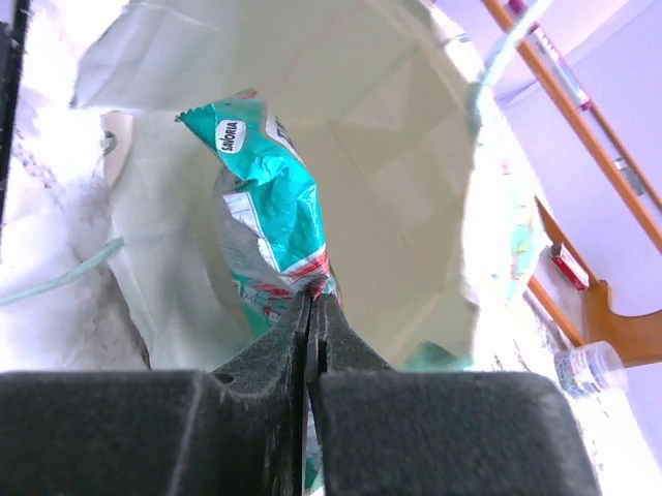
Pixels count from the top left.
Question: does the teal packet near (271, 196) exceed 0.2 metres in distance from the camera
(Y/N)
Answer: N

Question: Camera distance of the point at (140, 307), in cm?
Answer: 21.9 centimetres

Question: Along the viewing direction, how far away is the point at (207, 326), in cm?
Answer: 21.3 centimetres

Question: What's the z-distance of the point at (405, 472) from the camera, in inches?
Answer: 1.2 inches

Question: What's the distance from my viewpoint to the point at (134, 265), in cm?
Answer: 22.6 centimetres

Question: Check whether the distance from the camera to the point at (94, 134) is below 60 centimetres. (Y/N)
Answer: Y

